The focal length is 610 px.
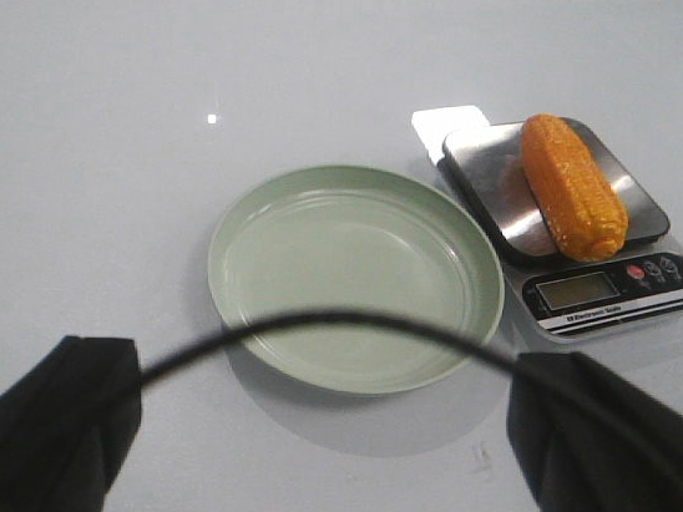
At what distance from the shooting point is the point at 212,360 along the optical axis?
38.0 centimetres

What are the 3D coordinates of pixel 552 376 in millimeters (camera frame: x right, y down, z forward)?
(33, 19, 96)

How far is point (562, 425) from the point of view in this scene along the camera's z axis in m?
0.084

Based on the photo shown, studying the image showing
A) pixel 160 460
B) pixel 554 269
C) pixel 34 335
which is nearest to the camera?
pixel 160 460

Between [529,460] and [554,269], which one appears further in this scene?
[554,269]

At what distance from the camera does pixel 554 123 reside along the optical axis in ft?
1.521

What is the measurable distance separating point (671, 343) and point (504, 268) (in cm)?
12.5

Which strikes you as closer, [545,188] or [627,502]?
[627,502]

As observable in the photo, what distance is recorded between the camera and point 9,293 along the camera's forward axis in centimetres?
40.0

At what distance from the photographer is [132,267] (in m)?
0.423

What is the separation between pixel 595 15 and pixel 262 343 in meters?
0.632

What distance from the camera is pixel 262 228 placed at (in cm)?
44.2

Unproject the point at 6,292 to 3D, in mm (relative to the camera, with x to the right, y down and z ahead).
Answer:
(-219, 24, 401)

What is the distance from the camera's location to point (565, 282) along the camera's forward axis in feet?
1.390

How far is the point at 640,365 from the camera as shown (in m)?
0.413

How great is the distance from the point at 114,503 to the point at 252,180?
0.264 m

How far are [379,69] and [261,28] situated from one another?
143 mm

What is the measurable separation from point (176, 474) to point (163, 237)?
0.177m

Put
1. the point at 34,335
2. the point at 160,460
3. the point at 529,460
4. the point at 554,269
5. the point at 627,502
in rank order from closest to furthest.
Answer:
the point at 627,502 < the point at 529,460 < the point at 160,460 < the point at 34,335 < the point at 554,269

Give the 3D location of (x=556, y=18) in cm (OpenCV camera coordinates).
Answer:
(26.1, -28.9, 74.4)

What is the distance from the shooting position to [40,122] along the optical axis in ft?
1.711

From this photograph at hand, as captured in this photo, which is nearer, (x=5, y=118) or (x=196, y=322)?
(x=196, y=322)

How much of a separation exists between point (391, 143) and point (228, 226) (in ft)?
0.631
